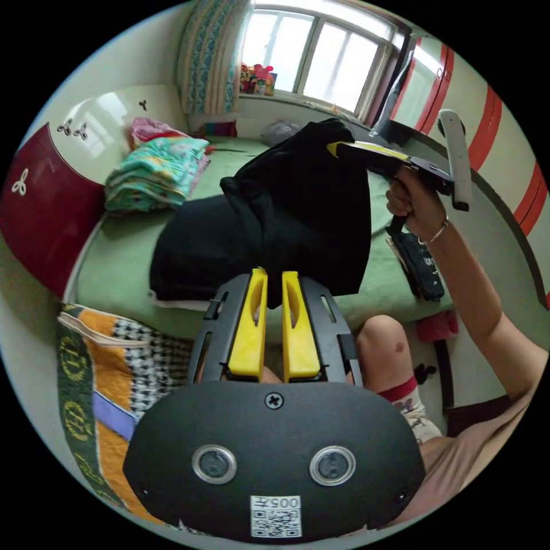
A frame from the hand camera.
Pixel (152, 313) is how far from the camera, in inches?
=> about 15.4 in
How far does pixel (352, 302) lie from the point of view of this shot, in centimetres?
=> about 55.4 cm
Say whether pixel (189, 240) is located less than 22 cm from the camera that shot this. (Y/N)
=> N
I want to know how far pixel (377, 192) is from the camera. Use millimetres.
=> about 1155 mm
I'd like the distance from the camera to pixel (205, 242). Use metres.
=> about 0.432 m
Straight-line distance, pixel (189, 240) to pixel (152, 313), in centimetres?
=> about 24.7 cm
